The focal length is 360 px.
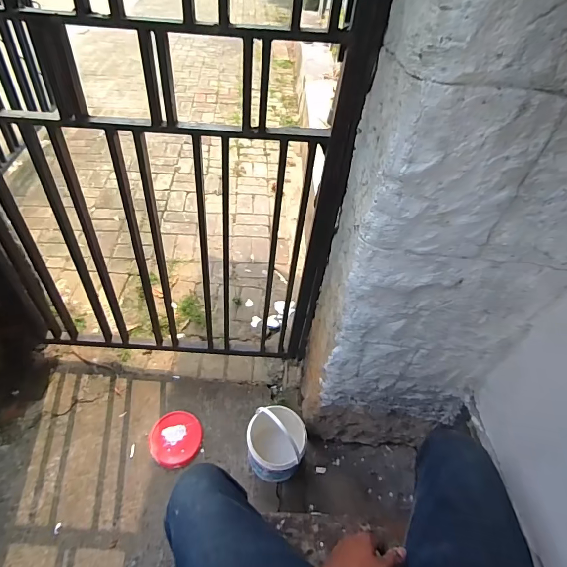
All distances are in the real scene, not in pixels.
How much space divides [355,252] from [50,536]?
124.8cm

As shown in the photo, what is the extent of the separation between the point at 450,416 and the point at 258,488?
0.658m

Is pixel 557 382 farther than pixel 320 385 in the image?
No

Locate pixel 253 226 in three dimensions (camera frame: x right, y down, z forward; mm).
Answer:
(-190, -360, 2170)

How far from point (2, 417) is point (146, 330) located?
1.927ft

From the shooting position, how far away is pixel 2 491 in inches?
45.35

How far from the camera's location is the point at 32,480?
1.181 m

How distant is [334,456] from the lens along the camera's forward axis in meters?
1.338

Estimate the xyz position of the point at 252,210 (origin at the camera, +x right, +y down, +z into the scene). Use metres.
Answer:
(-0.201, -0.474, 2.258)

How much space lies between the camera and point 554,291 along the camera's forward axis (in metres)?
0.793

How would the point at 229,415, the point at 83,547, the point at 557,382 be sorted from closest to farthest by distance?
the point at 557,382
the point at 83,547
the point at 229,415

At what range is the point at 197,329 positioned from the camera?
1.597m

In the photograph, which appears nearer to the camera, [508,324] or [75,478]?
[508,324]

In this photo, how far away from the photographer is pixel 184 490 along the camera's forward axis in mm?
671

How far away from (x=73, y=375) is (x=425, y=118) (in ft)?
4.922

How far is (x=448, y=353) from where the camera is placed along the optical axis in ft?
3.155

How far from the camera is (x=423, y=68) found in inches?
19.26

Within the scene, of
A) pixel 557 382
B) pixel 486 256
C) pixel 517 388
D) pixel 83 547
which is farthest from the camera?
pixel 83 547

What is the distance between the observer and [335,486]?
4.297ft

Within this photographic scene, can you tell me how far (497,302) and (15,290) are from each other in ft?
4.686

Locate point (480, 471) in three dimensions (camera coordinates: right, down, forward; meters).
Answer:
(0.356, 0.340, 0.708)

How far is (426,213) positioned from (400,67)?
9.56 inches

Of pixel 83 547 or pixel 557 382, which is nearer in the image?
pixel 557 382
